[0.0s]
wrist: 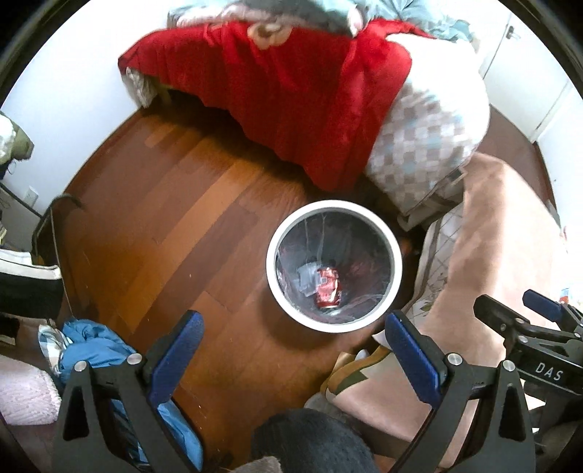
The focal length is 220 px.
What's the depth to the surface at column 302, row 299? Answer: That's 59.0 centimetres.
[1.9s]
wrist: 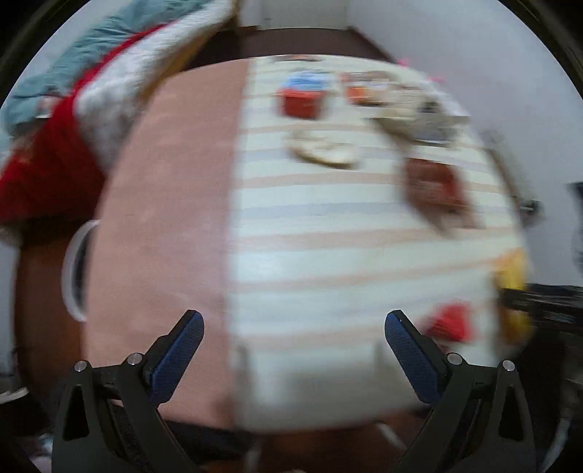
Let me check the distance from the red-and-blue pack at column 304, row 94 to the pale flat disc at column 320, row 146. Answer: I get 7.5 centimetres.
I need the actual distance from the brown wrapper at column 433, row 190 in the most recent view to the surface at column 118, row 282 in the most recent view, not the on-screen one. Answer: It comes to 33.8 centimetres.
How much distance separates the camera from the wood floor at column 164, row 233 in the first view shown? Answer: I'd estimate 70.7 centimetres.
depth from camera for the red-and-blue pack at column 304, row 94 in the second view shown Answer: It's roughly 23.1 centimetres from the lens.
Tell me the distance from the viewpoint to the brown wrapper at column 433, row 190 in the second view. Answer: It's roughly 17.7 centimetres from the lens.
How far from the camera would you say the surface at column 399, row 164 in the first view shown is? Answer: The surface at column 399, row 164 in the first view shown sits about 45.2 centimetres away.
